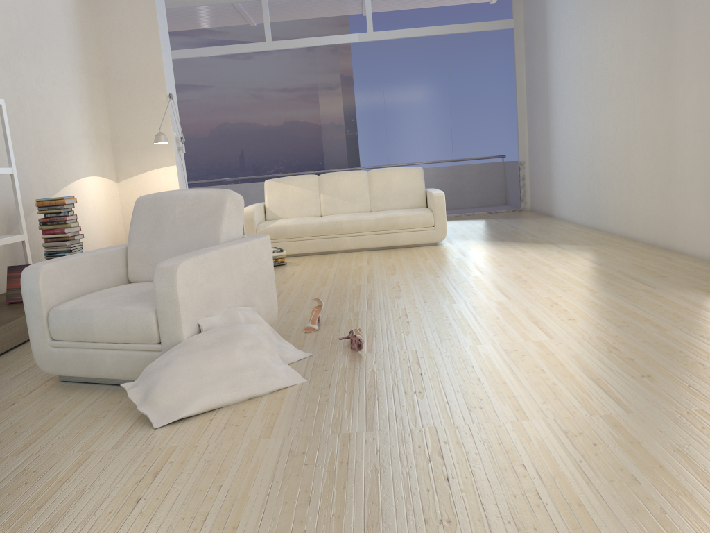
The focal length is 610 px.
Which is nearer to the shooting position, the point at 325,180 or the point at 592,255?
the point at 592,255

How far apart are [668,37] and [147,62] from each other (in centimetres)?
523

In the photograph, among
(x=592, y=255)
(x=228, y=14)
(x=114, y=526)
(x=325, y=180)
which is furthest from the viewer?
(x=228, y=14)

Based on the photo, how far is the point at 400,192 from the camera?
7.04m

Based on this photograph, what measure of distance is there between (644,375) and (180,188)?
5838mm

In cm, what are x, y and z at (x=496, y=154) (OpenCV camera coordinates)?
(218, -173, 950)

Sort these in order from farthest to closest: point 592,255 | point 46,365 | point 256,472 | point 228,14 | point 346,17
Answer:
point 346,17, point 228,14, point 592,255, point 46,365, point 256,472

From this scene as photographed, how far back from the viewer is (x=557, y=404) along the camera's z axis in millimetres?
2220

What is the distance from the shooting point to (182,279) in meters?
2.61

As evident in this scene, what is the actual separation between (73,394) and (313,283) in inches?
96.2

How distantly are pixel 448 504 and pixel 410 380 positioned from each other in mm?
960

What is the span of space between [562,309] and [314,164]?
12888 mm

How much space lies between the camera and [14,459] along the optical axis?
2.15m

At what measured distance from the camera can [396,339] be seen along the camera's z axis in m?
3.20

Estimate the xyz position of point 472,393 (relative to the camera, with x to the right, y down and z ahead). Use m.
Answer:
(0.46, 0.49, 2.39)

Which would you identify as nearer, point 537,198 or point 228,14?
point 537,198

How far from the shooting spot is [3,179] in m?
4.90

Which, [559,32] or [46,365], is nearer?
[46,365]

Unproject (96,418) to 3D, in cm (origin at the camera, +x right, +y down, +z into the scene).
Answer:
(-103, 61, 246)

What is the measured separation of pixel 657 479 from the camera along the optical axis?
1672mm

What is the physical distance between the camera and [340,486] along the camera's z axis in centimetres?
178

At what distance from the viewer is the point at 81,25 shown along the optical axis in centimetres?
650

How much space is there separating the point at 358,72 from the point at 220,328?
7.41 m
